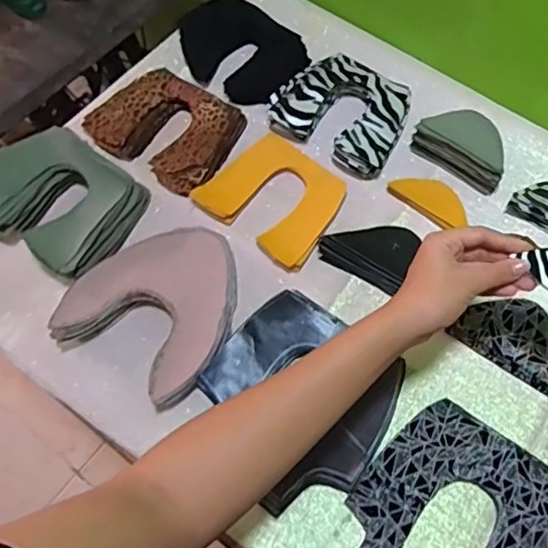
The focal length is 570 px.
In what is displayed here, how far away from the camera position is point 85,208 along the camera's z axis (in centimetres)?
69.7

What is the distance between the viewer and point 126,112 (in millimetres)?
762

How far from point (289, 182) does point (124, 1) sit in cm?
40.9

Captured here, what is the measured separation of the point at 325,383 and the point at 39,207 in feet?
1.532

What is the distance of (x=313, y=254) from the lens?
0.676 metres

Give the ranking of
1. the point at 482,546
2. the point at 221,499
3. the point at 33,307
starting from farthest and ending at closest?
1. the point at 33,307
2. the point at 482,546
3. the point at 221,499

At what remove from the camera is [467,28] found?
0.668 m

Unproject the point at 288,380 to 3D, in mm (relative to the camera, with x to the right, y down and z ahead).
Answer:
(13, 76, 424)

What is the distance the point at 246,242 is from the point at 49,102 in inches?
15.38

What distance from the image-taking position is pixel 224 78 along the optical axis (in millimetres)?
802

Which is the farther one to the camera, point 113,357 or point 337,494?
point 113,357

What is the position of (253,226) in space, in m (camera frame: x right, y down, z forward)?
(-0.021, -0.059, 0.714)

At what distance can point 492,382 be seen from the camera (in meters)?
0.587

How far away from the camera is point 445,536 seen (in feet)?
1.796

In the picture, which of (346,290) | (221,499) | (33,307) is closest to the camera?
(221,499)

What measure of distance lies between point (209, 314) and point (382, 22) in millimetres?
461

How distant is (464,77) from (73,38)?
1.832 feet

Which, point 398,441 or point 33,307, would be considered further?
point 33,307

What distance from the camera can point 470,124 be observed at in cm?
63.9

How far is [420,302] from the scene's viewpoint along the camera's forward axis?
0.426 metres

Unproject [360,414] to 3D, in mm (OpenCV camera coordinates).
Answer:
(89, 140, 578)

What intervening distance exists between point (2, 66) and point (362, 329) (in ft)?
2.388

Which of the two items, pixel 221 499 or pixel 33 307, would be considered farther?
pixel 33 307
